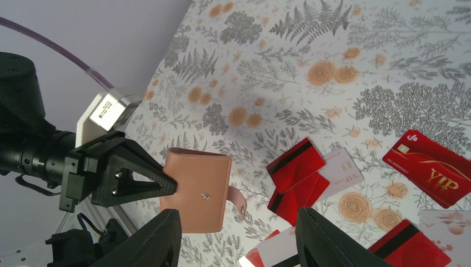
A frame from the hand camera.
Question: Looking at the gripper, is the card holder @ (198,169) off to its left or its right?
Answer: Left.

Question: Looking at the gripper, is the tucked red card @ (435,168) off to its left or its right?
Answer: Right.

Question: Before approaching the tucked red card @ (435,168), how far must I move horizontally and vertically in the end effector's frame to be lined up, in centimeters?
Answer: 23.3cm right, 8.5cm down.

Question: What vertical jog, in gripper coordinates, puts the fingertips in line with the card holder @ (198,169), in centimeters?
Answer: 8.1cm down.

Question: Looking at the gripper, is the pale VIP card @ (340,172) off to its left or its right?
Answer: Right.

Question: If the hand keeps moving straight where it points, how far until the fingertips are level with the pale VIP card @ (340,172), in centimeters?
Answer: 21.8cm.

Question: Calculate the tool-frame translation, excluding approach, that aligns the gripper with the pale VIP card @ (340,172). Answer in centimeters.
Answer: 14.1cm right, 12.2cm down.

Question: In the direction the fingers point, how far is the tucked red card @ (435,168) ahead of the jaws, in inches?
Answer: 6.9in.

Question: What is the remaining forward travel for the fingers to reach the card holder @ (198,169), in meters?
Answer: 0.158m.

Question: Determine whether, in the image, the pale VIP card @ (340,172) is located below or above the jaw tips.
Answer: Above.

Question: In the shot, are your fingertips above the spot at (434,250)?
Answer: Yes.

